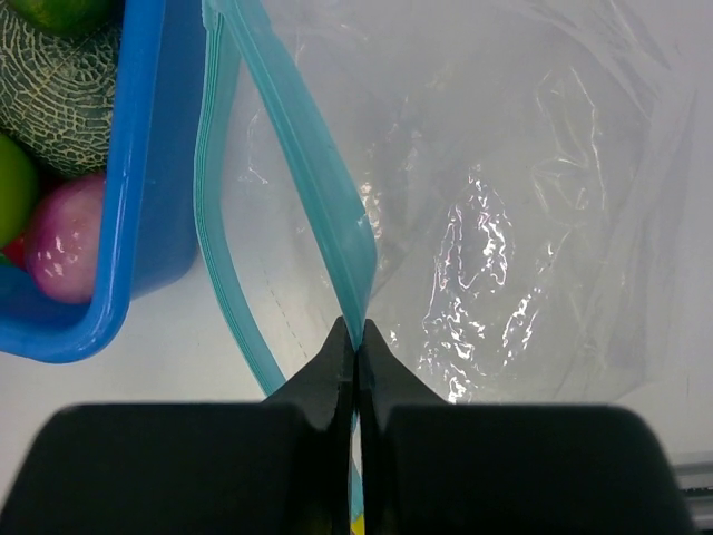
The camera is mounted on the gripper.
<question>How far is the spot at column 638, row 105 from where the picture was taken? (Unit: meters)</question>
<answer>approximately 0.285 meters</answer>
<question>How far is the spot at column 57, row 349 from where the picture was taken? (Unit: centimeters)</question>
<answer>approximately 21.9 centimeters</answer>
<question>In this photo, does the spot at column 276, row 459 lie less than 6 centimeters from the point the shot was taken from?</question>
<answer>yes</answer>
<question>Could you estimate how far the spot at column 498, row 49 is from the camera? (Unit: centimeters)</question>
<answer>approximately 29.2 centimeters</answer>
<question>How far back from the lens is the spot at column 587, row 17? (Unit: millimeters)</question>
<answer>approximately 283 millimeters</answer>
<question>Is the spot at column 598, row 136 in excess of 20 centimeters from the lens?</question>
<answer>yes</answer>
